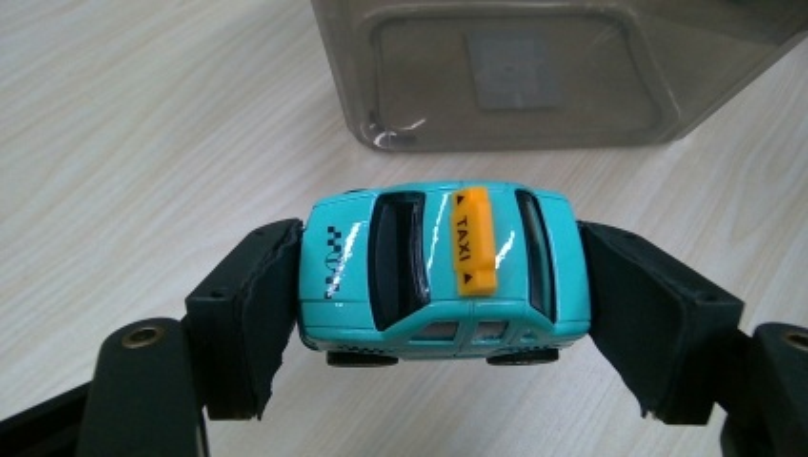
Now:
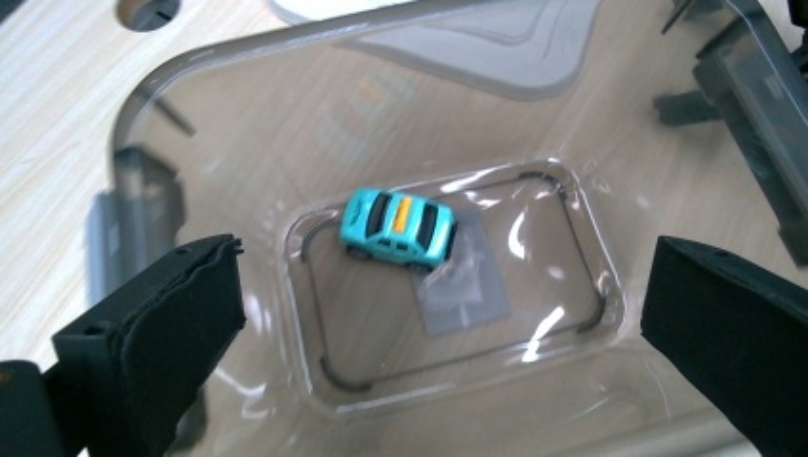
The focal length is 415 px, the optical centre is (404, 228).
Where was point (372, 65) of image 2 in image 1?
out of view
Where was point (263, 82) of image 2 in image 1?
out of view
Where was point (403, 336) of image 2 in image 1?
[454, 106]
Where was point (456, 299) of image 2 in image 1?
[512, 87]
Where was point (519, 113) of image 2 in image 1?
out of view
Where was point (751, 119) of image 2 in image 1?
moved
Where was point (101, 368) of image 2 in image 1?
on the gripper
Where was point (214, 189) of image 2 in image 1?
out of view
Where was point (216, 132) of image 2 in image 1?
out of view
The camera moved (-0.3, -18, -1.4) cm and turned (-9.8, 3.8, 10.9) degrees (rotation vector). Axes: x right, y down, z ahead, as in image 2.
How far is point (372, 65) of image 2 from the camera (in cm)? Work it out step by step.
In image 1: out of view, so can't triangulate
Depth by eye ≈ 29.8 cm
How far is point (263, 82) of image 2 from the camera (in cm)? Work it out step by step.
In image 1: out of view, so can't triangulate
Depth by eye ≈ 29.6 cm
